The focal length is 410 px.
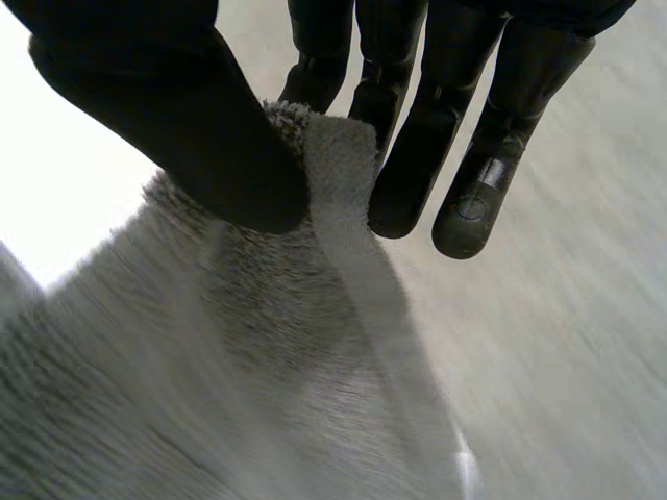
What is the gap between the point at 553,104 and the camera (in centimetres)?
49.7

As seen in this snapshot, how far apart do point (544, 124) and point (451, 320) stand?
0.279 meters

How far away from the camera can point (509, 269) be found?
21.23 inches

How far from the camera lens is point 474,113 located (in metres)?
0.522

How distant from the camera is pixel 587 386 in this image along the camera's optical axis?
53.2 cm

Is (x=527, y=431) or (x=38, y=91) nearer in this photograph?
(x=38, y=91)

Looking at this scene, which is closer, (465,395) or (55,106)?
(55,106)

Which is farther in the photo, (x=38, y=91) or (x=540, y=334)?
(x=540, y=334)

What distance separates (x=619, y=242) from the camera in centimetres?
50.0

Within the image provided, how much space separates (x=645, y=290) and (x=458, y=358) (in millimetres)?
245

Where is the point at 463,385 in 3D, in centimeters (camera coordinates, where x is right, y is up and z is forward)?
(18.8, -19.7, 57.8)

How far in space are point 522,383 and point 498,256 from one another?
17.8cm

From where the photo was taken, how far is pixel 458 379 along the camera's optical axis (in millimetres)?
579

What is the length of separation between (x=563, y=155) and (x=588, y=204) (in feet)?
0.223

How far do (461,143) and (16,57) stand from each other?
1.677 ft

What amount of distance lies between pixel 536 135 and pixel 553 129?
0.022 m

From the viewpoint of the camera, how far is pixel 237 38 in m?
0.601

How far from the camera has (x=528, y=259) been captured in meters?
0.531

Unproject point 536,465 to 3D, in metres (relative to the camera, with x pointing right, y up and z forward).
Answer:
(0.286, -0.303, 0.564)

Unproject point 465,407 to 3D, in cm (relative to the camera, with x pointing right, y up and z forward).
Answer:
(19.3, -22.9, 58.1)

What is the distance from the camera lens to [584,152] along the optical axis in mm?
497
